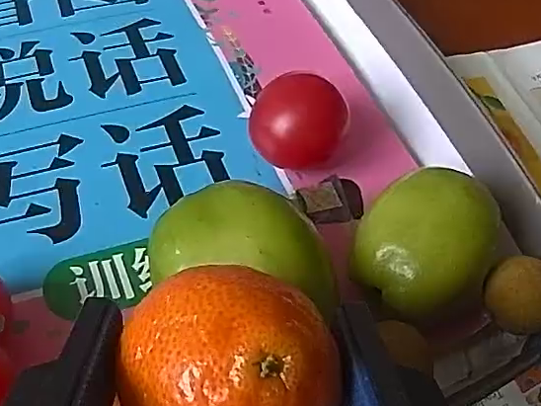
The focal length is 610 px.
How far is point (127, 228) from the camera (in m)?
0.181
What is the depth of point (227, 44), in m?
0.236
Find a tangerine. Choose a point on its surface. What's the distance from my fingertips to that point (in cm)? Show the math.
Where the fingertips would meet: at (230, 318), depth ≈ 13.1 cm
Tangerine: at (230, 368), depth ≈ 9.3 cm
Forward = object depth - fingertip depth = 9.3 - 13.1 = -3.8 cm
Right of the fingertips ≈ 0.0 cm
Down from the fingertips ≈ -0.1 cm
Straight-line distance = √(forward² + right² + down²) = √((-3.8)² + 0.0² + (-0.1)²) = 3.8 cm
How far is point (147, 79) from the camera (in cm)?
21.8
